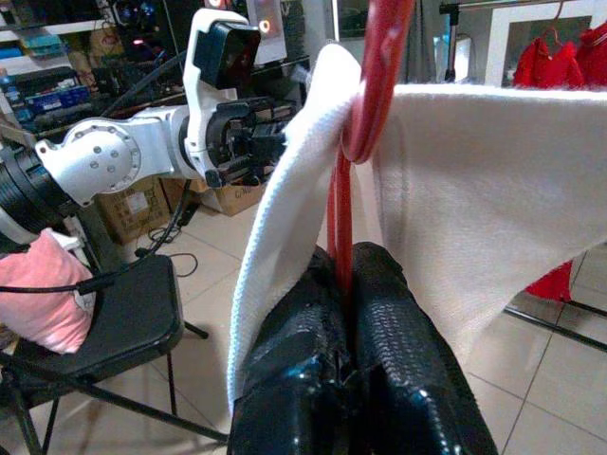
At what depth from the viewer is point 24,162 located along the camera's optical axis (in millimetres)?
293

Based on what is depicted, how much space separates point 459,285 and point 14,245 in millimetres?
335

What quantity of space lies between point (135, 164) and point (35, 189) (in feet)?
0.239

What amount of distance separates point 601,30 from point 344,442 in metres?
1.082

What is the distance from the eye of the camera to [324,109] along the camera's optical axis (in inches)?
2.46

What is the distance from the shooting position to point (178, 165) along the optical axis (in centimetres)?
32.7

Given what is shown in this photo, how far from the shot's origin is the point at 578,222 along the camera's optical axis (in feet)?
0.285

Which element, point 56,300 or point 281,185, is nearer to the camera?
point 281,185

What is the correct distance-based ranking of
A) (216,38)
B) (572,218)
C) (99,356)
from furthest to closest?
(99,356) → (216,38) → (572,218)

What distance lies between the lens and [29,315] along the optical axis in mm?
797

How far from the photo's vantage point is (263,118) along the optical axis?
0.290 metres

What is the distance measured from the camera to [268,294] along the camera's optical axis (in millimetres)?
69

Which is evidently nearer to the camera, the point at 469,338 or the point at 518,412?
the point at 469,338

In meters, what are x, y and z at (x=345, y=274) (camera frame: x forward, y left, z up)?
(0.078, -0.009, -0.011)

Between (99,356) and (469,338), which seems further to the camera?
(99,356)

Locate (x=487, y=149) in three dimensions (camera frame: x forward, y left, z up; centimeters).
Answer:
(8.4, -4.1, 1.6)

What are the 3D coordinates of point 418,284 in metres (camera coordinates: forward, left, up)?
(0.110, -0.034, -0.018)

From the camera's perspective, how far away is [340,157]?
69mm

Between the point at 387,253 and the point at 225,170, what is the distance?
0.217 metres

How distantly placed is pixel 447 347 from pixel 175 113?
11.78 inches

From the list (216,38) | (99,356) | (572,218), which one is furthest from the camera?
(99,356)

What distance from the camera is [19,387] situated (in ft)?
2.604
